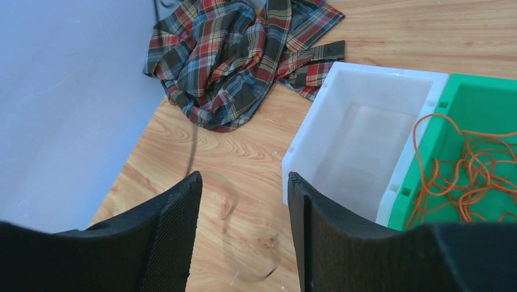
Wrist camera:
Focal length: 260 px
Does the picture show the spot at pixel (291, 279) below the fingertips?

Yes

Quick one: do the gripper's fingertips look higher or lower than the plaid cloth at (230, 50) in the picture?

Lower

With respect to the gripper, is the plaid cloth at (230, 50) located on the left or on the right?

left

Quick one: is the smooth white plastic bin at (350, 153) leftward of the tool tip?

No

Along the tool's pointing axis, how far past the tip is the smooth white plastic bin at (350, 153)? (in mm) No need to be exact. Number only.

131

